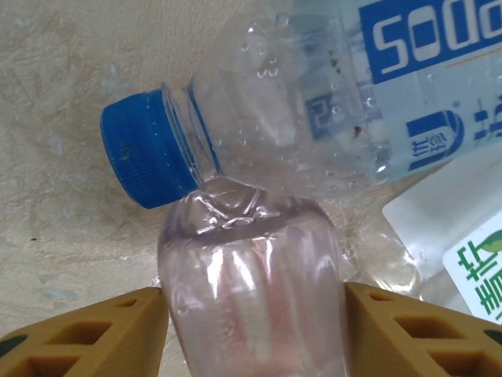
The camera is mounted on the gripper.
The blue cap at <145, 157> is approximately 1.7 cm in width.
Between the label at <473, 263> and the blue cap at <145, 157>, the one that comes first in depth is the blue cap.
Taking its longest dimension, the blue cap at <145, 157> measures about 2.9 cm.
